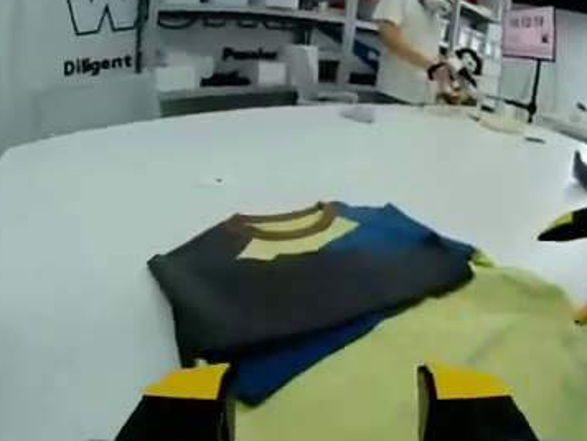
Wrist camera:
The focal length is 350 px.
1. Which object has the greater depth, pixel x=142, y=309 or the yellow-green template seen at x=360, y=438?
Pixel x=142, y=309 is further.
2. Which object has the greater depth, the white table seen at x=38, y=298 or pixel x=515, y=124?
Pixel x=515, y=124 is further.
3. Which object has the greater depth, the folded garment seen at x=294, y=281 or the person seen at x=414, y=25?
The person is further.
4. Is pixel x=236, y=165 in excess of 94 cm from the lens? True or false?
False
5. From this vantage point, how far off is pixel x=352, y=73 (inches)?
Around 128.4 in.
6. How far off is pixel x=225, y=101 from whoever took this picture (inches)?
Estimated at 99.5 in.
